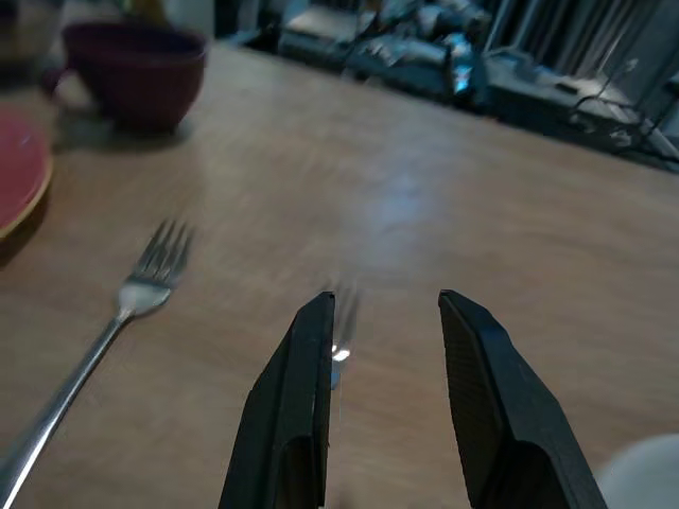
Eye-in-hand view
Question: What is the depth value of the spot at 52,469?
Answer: about 15cm

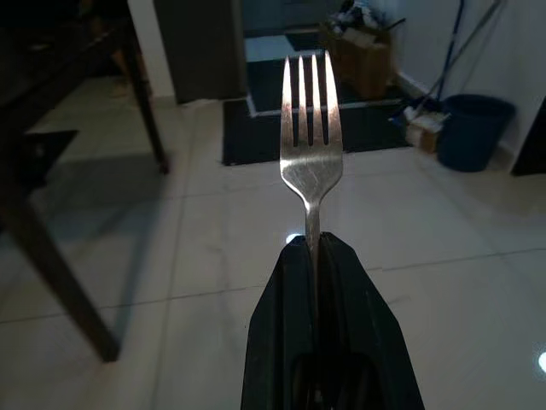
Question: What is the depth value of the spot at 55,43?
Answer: about 99cm

